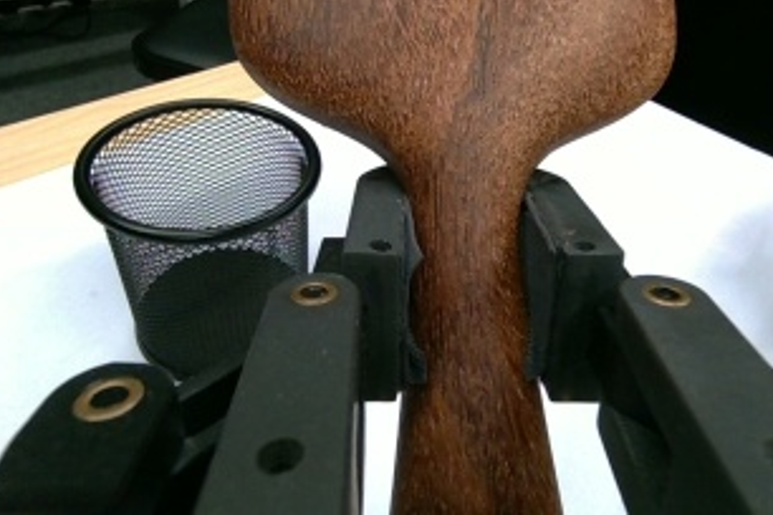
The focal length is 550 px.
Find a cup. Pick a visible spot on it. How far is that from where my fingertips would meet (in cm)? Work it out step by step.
Where the fingertips would meet: pixel (470, 222), depth ~ 11.2 cm
Cup: pixel (195, 172), depth ~ 25.5 cm
Forward = object depth - fingertip depth = 25.5 - 11.2 = 14.3 cm
Right of the fingertips ~ -11.5 cm
Down from the fingertips ~ -2.1 cm
Total distance = sqrt(forward**2 + right**2 + down**2) = sqrt(14.3**2 + (-11.5)**2 + (-2.1)**2) = 18.5 cm
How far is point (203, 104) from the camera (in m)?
0.242
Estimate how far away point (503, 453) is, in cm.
7.4
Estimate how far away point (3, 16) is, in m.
1.787
